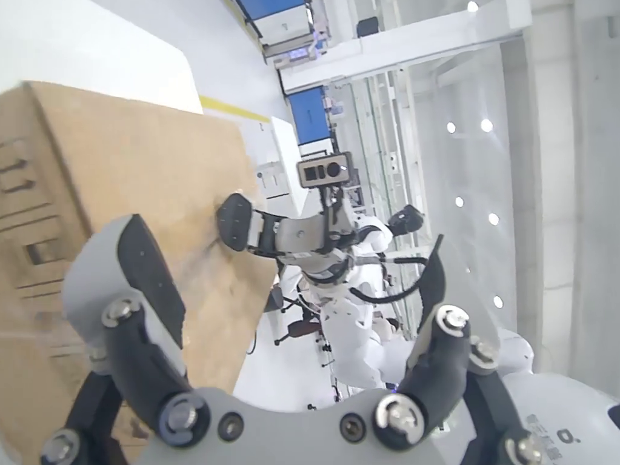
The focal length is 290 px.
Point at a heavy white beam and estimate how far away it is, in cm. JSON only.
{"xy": [504, 17], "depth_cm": 350.4}
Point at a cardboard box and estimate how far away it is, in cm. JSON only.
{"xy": [3, 193], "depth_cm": 13.2}
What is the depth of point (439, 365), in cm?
6.7
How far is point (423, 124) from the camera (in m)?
5.693
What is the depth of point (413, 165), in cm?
613.9
